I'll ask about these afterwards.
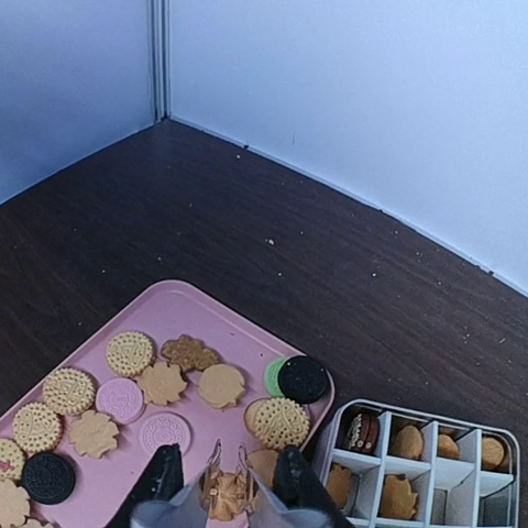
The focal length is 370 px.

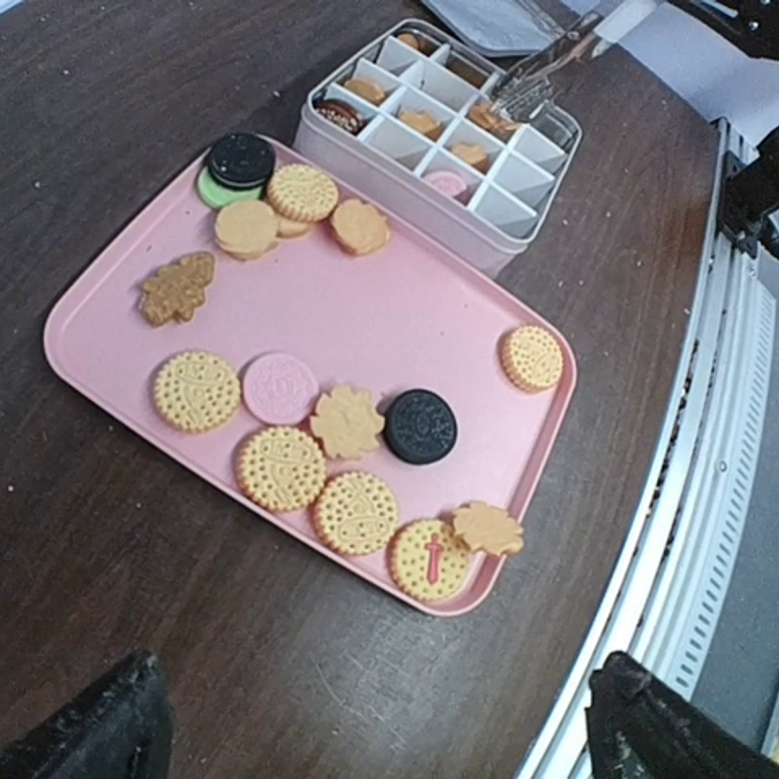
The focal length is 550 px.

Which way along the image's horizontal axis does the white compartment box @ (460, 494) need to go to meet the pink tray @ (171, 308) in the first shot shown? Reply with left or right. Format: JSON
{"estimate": "left"}

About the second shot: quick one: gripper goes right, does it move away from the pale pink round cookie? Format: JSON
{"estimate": true}

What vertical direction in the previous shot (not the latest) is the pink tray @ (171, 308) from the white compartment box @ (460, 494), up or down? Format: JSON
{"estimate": "up"}

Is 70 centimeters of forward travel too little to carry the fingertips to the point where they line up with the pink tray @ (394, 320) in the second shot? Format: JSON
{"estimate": false}

